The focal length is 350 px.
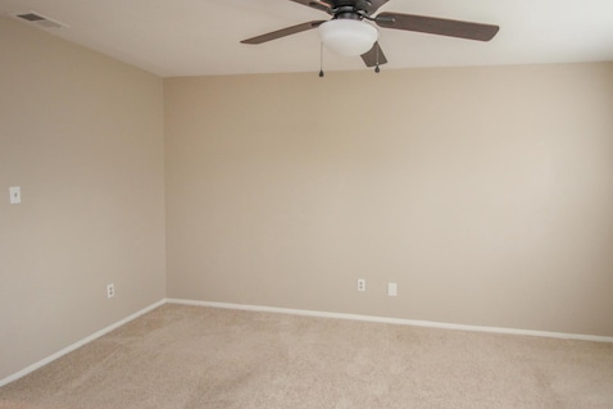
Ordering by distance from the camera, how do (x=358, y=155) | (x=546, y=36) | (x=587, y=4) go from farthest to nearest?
1. (x=358, y=155)
2. (x=546, y=36)
3. (x=587, y=4)

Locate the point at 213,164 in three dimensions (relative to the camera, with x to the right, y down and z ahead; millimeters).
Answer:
(-956, -425, 3785)

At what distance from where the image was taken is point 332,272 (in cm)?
352

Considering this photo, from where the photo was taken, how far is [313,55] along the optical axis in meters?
2.93

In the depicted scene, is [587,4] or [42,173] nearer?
[587,4]

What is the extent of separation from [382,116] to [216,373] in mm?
2556

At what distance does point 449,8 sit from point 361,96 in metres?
1.40

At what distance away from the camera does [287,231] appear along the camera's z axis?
362cm

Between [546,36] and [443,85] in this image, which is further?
[443,85]

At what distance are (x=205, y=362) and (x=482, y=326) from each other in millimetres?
2428

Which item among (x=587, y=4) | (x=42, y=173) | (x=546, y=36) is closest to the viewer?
(x=587, y=4)

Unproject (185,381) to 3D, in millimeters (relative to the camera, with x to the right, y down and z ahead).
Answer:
(-815, 1213, 2539)

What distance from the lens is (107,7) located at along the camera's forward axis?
2189 mm

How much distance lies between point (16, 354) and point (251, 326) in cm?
167

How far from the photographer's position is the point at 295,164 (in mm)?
3545

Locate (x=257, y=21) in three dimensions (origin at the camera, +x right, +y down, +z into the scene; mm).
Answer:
(-305, -1178, 2243)

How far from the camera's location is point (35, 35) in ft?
8.61

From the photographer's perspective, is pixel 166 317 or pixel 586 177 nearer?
pixel 586 177

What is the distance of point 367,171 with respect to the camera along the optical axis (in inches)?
132

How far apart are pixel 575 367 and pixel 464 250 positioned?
1166 mm

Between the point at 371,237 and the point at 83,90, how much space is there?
9.11ft

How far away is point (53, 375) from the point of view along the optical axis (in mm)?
2681

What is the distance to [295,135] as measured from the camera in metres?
3.52
